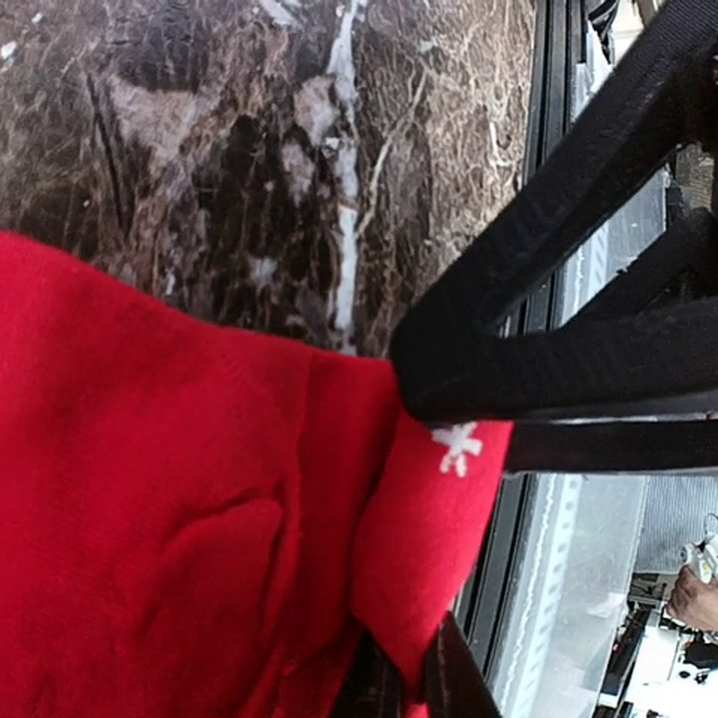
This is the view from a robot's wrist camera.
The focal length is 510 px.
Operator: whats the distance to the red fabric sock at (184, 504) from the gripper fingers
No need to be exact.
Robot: 0.06m
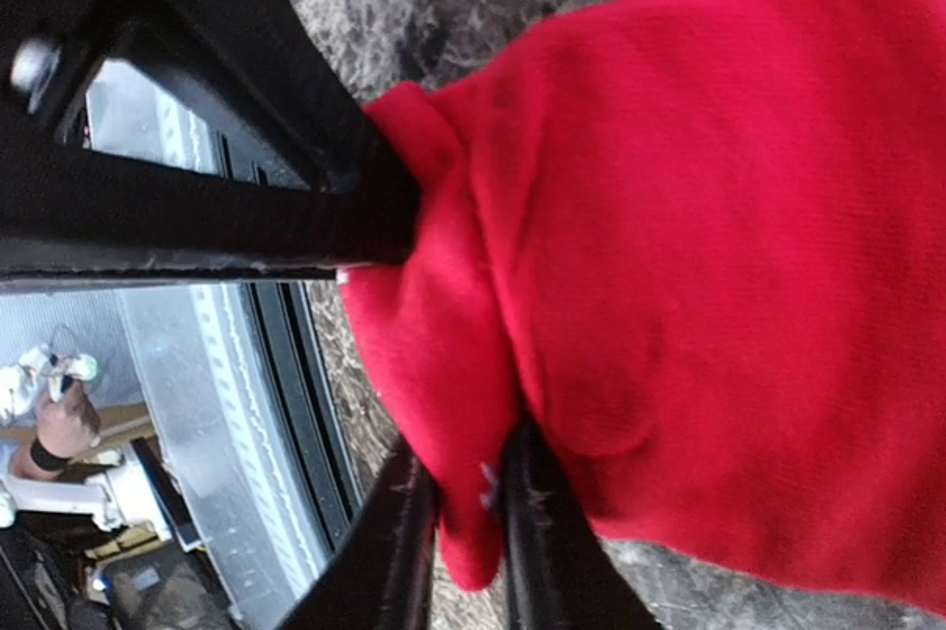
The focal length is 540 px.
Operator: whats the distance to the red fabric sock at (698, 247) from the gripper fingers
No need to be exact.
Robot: 0.05m
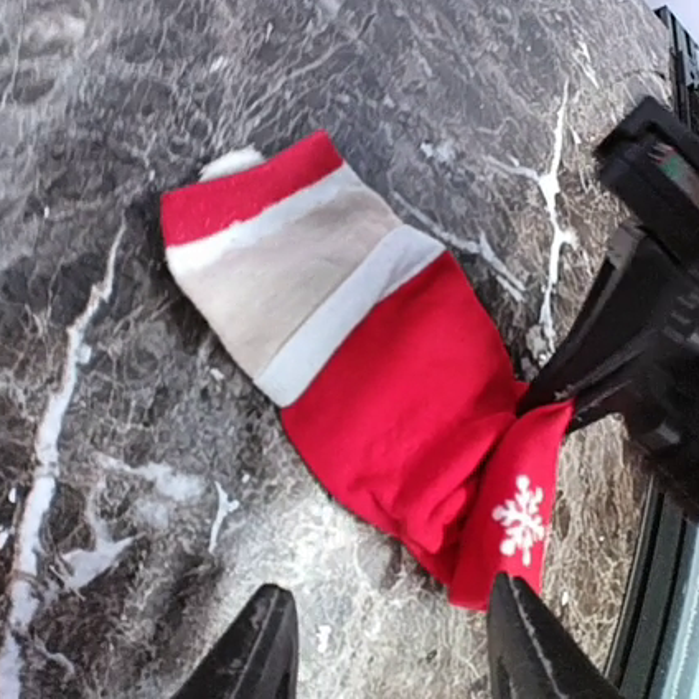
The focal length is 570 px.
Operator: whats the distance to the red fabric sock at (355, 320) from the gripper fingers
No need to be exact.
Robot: 0.09m
